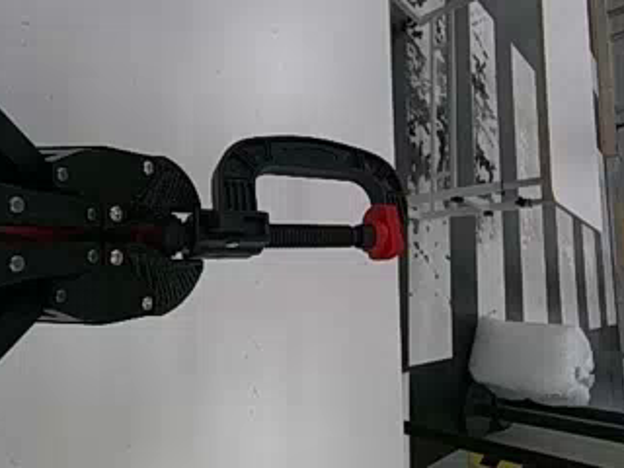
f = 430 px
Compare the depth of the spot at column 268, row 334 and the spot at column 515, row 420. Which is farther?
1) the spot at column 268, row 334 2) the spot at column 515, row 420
2)

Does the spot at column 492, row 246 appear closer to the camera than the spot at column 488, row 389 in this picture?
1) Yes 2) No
2)

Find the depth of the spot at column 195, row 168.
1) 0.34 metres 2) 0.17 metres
1)

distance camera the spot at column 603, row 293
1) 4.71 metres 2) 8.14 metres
1)

